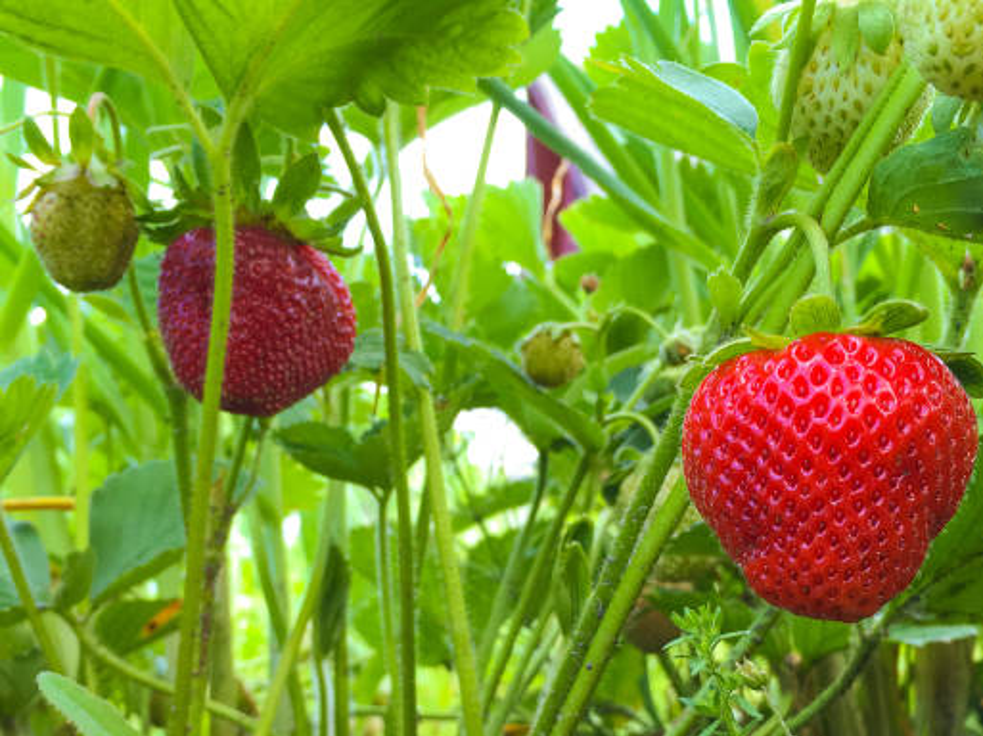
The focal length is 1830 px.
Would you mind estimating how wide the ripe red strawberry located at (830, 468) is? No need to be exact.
38 millimetres
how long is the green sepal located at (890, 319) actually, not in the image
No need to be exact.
18 millimetres
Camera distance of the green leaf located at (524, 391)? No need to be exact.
320 millimetres
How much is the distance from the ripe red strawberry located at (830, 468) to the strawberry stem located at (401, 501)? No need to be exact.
92 millimetres
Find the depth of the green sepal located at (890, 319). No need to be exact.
255 millimetres
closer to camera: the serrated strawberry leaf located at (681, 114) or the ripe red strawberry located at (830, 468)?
the ripe red strawberry
